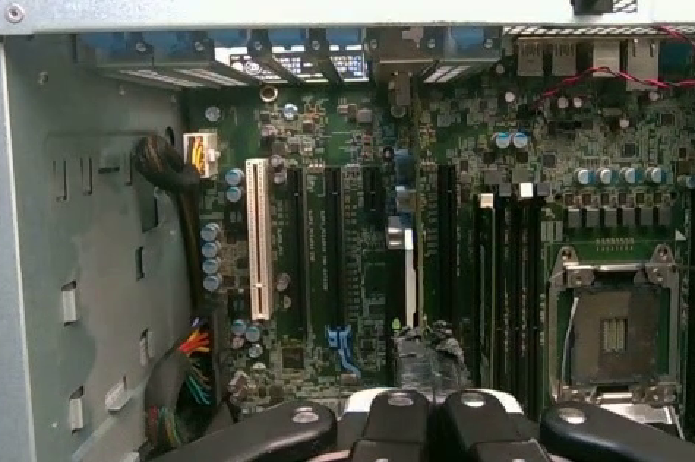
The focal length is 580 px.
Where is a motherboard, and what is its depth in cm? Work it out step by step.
Position in the image: (498, 220)
Opposite edges: (202, 226), (694, 226)
Span in the image = 694 - 202 = 492 px
Real span ≈ 27.8 cm
Distance from the camera = focal length * real span / span in the image = 580 * 27.8 / 492 = 32.8 cm
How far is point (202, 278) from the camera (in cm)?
31.8
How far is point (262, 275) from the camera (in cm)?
31.1
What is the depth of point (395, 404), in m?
0.109
